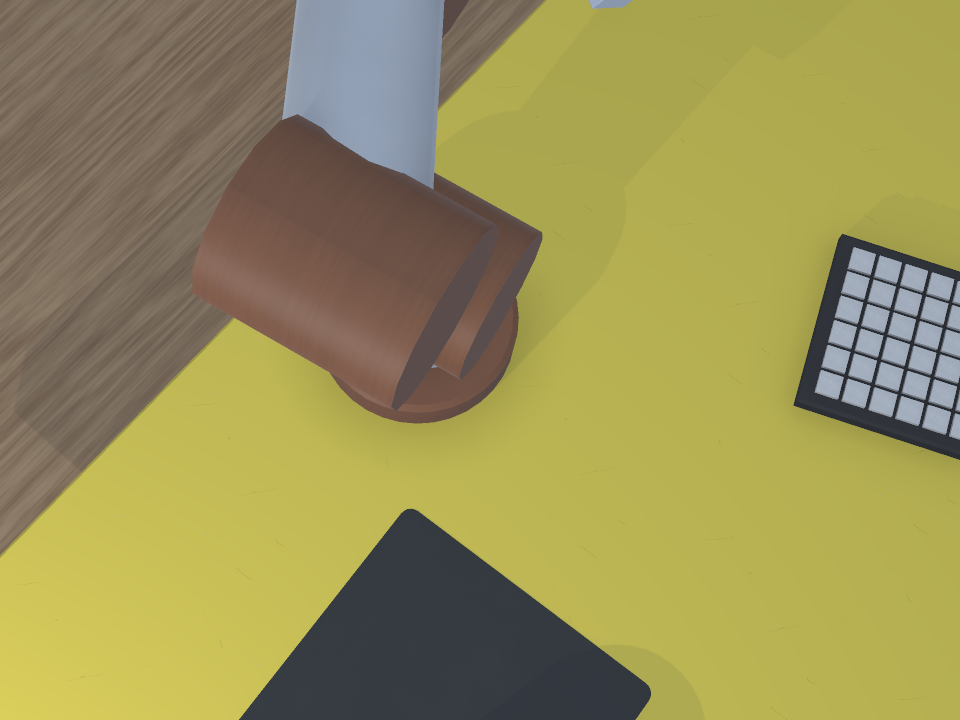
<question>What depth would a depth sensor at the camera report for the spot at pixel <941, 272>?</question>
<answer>111.2 centimetres.</answer>
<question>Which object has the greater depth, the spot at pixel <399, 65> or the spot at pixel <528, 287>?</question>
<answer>The spot at pixel <528, 287>.</answer>
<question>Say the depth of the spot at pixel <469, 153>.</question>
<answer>113.2 centimetres.</answer>
